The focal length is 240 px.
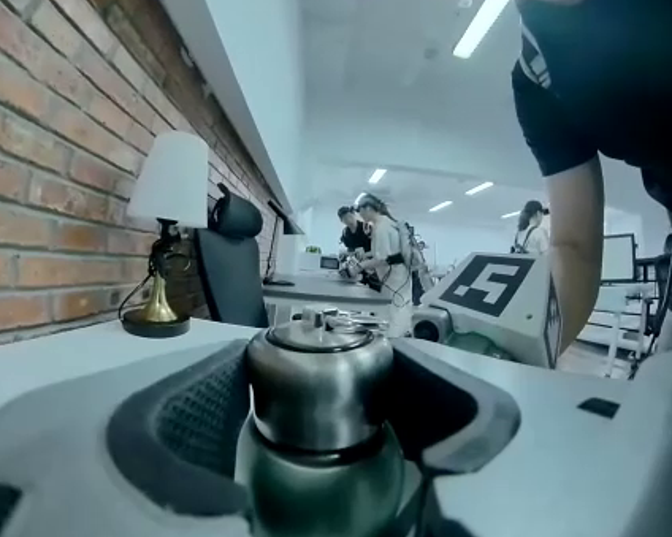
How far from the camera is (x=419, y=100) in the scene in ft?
8.463

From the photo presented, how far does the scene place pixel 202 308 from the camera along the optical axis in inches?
32.18

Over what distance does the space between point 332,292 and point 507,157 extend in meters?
3.408

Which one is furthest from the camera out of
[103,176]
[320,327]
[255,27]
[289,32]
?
[289,32]

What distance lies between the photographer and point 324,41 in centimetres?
174.3

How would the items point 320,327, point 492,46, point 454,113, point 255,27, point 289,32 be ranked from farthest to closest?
point 454,113 → point 492,46 → point 289,32 → point 255,27 → point 320,327

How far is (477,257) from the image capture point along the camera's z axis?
0.617 feet

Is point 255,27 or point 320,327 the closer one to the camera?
point 320,327

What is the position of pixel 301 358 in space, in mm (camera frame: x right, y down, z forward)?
(-13, 36, 93)

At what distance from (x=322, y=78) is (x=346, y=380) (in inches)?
124.52

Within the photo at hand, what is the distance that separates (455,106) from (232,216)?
3.359 metres

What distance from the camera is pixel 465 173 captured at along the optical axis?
2.844m

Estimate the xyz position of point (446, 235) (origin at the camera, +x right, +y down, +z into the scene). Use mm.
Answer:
(2151, -606, 4430)

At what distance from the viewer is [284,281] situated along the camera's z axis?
5.139 feet

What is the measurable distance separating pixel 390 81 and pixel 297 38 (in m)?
1.381

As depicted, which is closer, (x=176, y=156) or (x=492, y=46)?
(x=176, y=156)

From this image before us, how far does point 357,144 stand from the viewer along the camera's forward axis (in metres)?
2.638

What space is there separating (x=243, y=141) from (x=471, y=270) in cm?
109.9

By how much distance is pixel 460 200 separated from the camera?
424.9 cm

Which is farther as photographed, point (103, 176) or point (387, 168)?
point (387, 168)

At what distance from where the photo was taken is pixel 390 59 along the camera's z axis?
192.9 centimetres

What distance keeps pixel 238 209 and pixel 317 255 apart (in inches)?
101.02

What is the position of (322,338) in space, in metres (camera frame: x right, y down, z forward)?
(-0.006, 0.030, 0.102)
